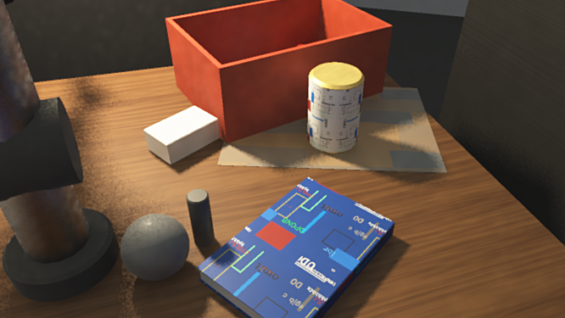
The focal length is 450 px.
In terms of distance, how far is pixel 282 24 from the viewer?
0.830 m

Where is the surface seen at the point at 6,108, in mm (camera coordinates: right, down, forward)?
(-210, -38, 355)

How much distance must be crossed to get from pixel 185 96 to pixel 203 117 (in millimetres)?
136

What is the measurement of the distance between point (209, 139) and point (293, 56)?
0.170 meters

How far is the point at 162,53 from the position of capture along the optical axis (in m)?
1.128

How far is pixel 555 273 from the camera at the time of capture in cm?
46.9

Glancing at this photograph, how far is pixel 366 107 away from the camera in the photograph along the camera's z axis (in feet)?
2.430

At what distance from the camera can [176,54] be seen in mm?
737

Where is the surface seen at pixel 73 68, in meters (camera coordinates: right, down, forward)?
(-0.490, -0.214, 1.089)

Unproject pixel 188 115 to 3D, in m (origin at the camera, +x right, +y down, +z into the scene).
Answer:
(-0.134, -0.063, 0.656)

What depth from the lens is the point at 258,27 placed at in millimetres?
809

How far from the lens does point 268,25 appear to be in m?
0.817

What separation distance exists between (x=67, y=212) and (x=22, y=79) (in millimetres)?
131

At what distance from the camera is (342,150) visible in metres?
0.634

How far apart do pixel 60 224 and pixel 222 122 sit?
0.272 metres

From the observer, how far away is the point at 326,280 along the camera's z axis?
0.442 m
